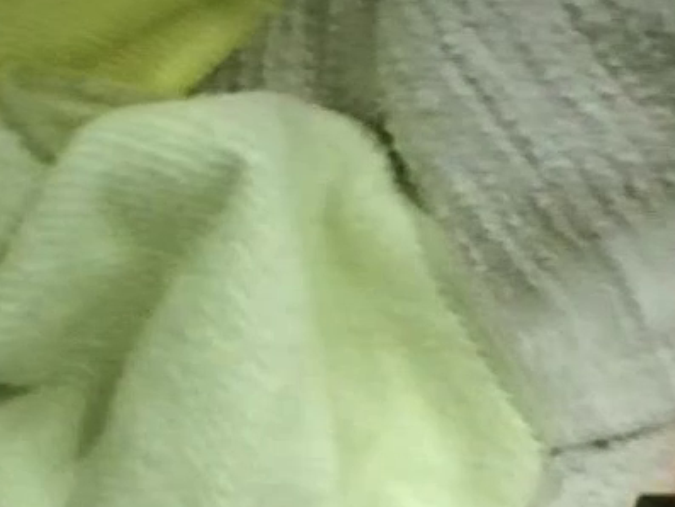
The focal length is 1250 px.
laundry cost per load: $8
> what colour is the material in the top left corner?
It's yellow, with a slight green tint.
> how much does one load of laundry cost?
One load costs $8.
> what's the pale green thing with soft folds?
It's a piece of fabric that looks like a towel.
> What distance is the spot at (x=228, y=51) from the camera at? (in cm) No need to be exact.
Estimated at 22 centimeters.
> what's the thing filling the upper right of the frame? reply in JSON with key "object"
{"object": "grey ribbed fabric"}
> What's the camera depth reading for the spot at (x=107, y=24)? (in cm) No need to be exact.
Around 20 centimeters.
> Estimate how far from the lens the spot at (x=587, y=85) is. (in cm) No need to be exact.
21 centimeters or so.
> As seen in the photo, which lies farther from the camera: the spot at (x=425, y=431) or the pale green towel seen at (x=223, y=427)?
That's the spot at (x=425, y=431).
